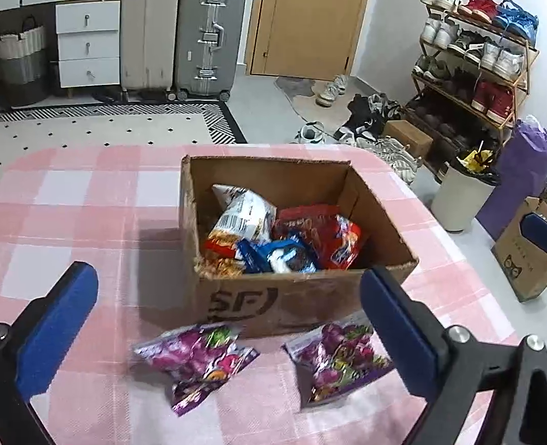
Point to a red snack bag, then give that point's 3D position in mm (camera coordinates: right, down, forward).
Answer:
(328, 235), at (64, 16, 367)

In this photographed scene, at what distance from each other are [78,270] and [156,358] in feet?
0.626

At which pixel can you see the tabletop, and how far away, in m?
[73,212], 0.406 m

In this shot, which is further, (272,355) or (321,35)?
(321,35)

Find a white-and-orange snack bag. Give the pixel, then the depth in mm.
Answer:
(240, 219), 347 mm

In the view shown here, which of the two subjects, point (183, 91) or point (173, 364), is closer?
point (173, 364)

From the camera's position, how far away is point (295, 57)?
8.962 feet

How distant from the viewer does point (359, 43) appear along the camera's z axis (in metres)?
2.821

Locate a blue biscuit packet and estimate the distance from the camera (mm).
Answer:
(279,255), 321 mm

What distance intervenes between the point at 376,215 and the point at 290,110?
2.045 m

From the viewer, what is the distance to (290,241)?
343 millimetres

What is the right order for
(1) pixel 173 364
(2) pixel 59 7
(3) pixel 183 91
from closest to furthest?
(1) pixel 173 364 → (2) pixel 59 7 → (3) pixel 183 91

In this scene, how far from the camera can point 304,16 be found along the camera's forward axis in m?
2.468

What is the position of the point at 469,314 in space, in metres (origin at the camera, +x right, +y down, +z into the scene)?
(0.307, 0.150, 0.409)

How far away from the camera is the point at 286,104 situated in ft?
7.589

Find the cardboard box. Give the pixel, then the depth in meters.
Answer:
(289, 304), 0.301 meters

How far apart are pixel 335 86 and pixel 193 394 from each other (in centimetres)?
270.5

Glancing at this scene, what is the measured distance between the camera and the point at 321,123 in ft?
7.039

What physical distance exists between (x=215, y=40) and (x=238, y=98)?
50.3 cm

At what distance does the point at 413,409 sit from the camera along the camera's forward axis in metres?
0.308

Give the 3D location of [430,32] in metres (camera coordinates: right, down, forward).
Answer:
(1.190, -1.291, 1.773)

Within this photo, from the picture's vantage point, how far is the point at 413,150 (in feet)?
6.268
